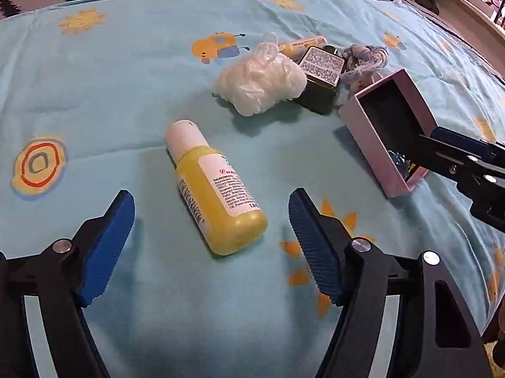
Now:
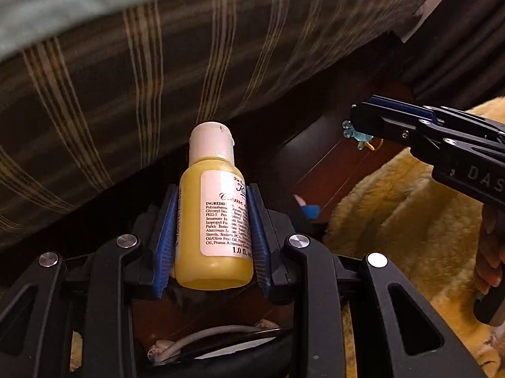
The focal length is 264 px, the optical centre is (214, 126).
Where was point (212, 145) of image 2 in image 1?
moved
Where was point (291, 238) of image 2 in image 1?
on the gripper
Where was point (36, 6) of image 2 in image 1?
out of view
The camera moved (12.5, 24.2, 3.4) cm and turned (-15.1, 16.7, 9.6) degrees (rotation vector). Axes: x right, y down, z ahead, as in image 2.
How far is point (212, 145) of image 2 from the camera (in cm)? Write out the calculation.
Match in image 1: it moved, so can't triangulate
Depth ≈ 12.5 cm
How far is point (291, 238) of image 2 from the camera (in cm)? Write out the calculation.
Match in image 1: it moves with the camera, so can't triangulate
Depth ≈ 7.1 cm
